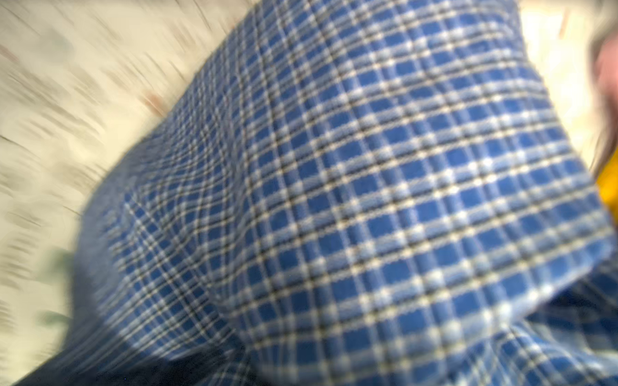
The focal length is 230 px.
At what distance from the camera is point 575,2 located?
0.244m

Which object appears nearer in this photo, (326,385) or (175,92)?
(326,385)

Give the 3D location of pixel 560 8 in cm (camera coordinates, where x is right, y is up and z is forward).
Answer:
(25.8, 17.8, 24.0)

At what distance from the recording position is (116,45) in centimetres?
19.8

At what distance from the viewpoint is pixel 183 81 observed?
0.201 m

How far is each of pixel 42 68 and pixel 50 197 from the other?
0.333ft

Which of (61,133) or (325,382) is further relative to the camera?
(61,133)

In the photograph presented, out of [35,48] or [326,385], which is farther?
[35,48]

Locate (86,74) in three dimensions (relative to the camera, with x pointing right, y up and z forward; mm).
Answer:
(-188, 94, 194)

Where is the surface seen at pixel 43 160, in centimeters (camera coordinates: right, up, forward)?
(-21.8, 2.5, 18.8)

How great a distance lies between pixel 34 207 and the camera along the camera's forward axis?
186 millimetres

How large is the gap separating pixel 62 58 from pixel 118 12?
2.33 inches

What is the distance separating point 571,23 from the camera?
0.785ft

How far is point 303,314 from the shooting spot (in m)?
0.057

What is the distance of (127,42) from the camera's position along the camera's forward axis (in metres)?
0.198

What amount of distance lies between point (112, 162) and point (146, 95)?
2.37 inches

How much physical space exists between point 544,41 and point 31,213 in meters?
0.490

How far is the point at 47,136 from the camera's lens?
18.9cm

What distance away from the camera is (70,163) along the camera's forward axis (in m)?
0.190

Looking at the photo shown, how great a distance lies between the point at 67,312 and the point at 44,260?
4.3 cm
